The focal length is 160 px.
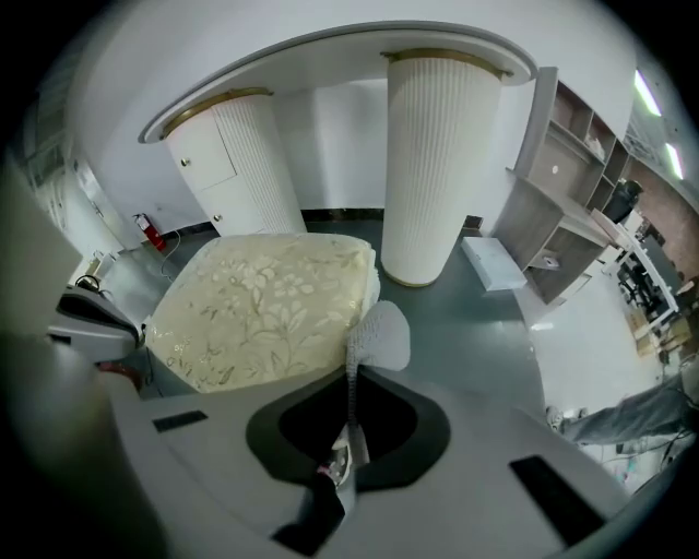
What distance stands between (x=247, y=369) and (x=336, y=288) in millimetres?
120

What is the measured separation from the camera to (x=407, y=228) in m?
0.489

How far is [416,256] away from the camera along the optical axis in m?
0.546

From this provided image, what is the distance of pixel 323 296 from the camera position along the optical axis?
166 mm

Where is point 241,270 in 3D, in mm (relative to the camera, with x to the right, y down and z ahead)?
(-146, -18, 198)

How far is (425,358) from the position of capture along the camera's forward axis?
502 mm

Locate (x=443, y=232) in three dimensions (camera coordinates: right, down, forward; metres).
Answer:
(0.278, -0.154, 0.448)

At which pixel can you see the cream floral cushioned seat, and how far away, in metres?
[261, 306], 0.162 metres

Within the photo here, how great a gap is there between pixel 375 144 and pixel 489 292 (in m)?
0.873

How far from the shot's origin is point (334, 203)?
93.1cm

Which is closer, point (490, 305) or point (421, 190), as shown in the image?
point (421, 190)

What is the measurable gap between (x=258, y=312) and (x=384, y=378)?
0.139 meters

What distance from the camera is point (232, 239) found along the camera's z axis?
0.253 metres

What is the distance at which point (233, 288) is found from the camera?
0.588 ft

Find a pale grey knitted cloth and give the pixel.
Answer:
(378, 334)

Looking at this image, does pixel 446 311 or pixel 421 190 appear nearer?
pixel 421 190

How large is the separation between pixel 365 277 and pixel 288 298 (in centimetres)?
9.0

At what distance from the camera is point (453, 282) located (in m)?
0.671

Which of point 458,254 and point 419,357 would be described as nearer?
point 419,357
